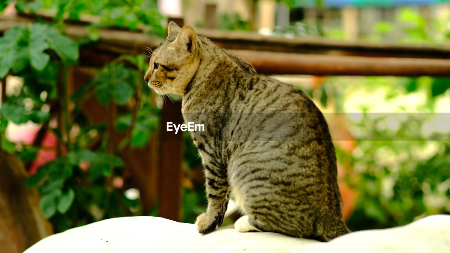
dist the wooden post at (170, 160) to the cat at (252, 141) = 37 centimetres
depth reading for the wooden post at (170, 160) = 135 centimetres
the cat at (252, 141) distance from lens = 102 centimetres
